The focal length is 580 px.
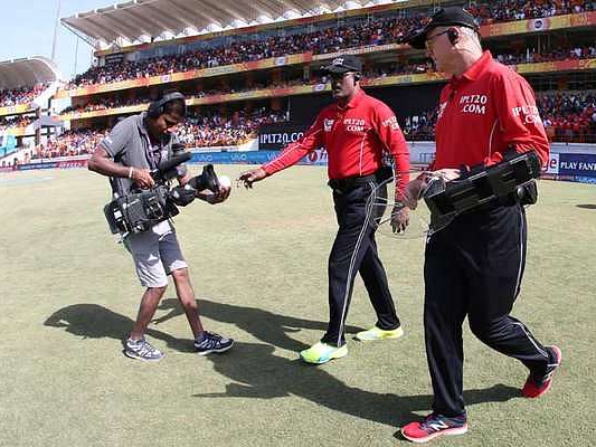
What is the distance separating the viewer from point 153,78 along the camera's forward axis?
49957 mm

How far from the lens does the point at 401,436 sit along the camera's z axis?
288 cm

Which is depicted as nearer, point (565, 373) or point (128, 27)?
point (565, 373)

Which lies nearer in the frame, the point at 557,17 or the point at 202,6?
the point at 557,17

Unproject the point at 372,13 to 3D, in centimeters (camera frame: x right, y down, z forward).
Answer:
(536, -1499, 4119)

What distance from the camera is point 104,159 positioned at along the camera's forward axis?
12.6 ft

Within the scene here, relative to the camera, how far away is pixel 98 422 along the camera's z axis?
3.17 metres

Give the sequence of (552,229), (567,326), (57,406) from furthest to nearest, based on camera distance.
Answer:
1. (552,229)
2. (567,326)
3. (57,406)

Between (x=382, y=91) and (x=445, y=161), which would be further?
(x=382, y=91)

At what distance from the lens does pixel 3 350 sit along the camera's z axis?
173 inches

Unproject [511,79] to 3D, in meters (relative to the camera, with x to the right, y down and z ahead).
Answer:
(0.95, -0.64, 2.55)

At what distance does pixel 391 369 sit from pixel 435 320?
3.26 ft

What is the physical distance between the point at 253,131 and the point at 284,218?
98.2ft

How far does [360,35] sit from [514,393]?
38620 mm

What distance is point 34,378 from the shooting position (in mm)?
3832

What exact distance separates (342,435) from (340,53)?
3780 cm

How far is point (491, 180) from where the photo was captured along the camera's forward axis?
97.5 inches

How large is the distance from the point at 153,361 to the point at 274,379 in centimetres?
95

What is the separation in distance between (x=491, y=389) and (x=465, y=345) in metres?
0.71

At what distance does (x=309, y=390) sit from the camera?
11.4ft

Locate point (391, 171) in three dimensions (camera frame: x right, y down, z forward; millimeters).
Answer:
(660, -366, 4051)

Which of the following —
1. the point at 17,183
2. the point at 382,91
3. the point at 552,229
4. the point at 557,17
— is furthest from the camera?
the point at 382,91

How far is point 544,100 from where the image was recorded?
29.8 meters
